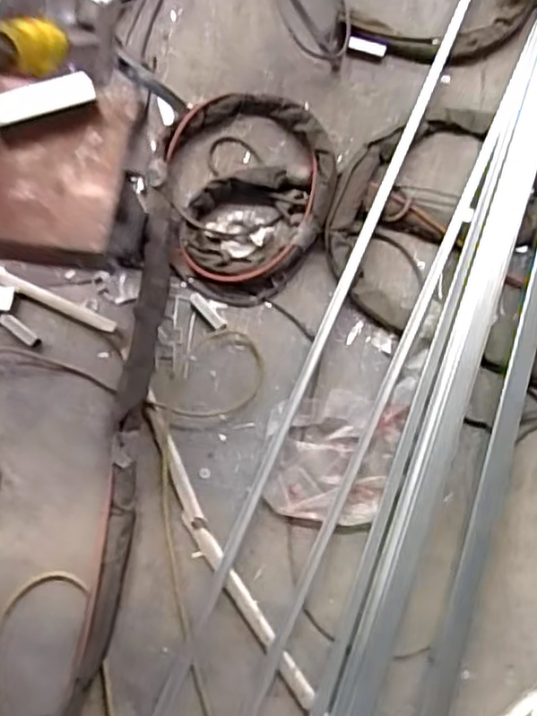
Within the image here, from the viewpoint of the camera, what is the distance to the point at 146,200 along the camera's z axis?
123.5cm

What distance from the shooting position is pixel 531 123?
121.5 cm

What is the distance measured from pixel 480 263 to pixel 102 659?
2.890 ft

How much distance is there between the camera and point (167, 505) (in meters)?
1.152

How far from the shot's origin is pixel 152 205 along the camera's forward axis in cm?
123.1

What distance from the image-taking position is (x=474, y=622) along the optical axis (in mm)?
1096

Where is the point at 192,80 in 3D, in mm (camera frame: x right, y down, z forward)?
(-149, -548, 1339)

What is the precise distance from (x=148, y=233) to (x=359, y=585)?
687mm

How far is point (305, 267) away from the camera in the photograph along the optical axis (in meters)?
1.211

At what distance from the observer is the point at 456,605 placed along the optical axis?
110.3 centimetres

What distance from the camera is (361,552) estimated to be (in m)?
1.107

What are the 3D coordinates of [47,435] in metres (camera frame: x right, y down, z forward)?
(-0.355, 0.123, 1.177)

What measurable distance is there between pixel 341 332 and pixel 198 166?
408mm

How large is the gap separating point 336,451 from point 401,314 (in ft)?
0.851

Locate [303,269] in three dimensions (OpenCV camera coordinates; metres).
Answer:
(0.063, -0.158, 1.210)

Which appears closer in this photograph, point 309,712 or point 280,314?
point 309,712

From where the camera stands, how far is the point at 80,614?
1119 millimetres

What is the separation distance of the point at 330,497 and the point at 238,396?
22.6cm

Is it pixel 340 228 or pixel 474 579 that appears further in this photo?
pixel 340 228

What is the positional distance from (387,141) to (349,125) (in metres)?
0.079

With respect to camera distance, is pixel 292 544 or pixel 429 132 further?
pixel 429 132
